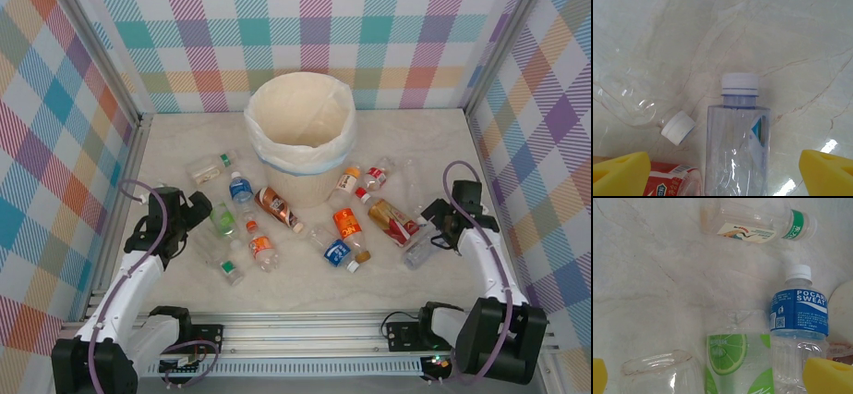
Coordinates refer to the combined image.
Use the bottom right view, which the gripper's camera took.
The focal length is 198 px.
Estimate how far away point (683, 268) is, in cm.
23.6
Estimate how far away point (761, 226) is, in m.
0.24
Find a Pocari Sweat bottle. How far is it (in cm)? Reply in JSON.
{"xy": [798, 324], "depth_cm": 21.0}
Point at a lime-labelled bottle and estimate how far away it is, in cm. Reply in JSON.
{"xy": [738, 373], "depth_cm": 17.1}
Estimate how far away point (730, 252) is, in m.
0.27
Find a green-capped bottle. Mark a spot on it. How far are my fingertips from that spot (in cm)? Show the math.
Where the fingertips would meet: at (704, 368), depth ≈ 9.3 cm
Green-capped bottle: at (756, 217), depth ≈ 23.1 cm
Forward = object depth − fingertip depth = 23.1 − 9.3 = 13.8 cm
Right of the fingertips ≈ 6.2 cm
Down from the fingertips ≈ -12.4 cm
Straight-line distance = √(forward² + right² + down²) = √(13.8² + 6.2² + (-12.4)²) = 19.6 cm
